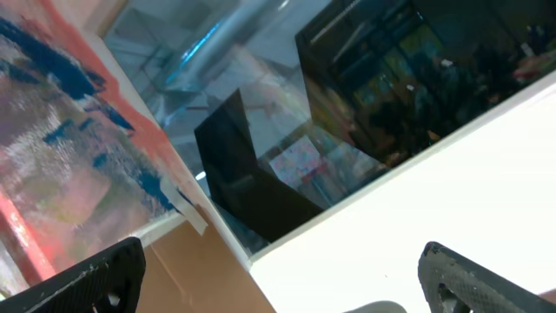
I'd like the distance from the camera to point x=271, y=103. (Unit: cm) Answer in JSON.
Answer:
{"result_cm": 80}
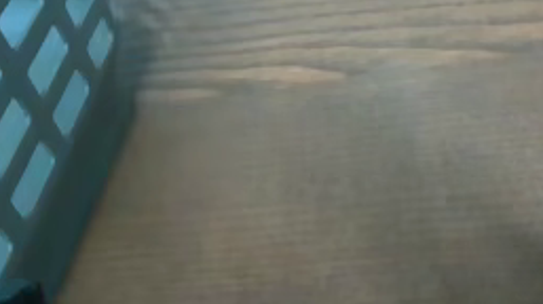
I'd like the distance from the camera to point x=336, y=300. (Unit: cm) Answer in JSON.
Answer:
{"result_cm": 25}
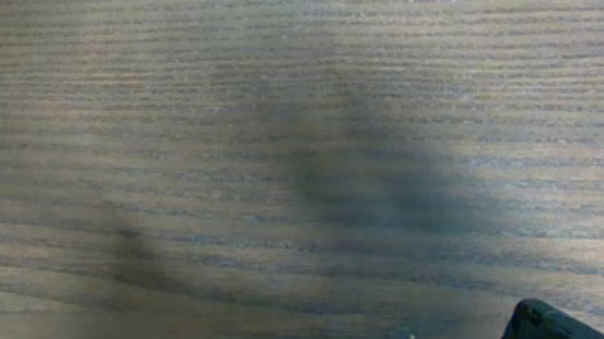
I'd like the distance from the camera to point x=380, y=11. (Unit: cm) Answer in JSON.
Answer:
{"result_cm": 21}
